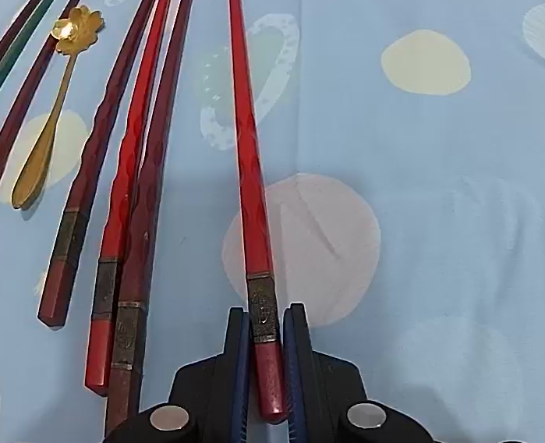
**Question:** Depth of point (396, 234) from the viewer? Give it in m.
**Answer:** around 0.136 metres

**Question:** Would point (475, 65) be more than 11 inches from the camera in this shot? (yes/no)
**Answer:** no

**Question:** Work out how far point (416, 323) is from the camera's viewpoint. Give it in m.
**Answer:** around 0.122 metres

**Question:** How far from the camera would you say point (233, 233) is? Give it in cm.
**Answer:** around 14.5 centimetres

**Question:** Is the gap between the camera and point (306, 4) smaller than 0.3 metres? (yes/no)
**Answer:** yes

